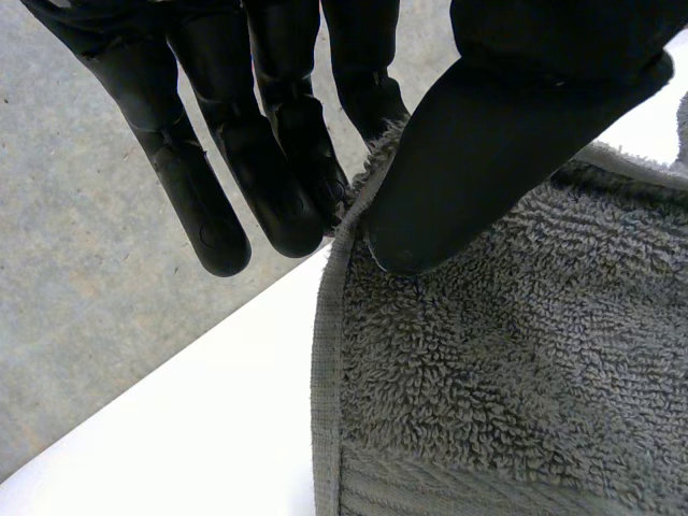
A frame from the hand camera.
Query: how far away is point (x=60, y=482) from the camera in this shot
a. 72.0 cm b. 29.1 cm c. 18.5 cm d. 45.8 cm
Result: d.
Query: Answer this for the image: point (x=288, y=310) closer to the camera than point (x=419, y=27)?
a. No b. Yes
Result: b.
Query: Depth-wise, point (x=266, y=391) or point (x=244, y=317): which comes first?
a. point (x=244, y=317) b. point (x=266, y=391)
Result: b.
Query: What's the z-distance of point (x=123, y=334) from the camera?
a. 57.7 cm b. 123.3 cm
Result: a.
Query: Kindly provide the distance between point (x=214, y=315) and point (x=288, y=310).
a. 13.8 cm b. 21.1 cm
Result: a.
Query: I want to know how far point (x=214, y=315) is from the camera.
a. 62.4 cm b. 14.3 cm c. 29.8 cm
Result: a.
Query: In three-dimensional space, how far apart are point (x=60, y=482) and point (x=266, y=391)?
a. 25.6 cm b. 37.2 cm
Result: a.
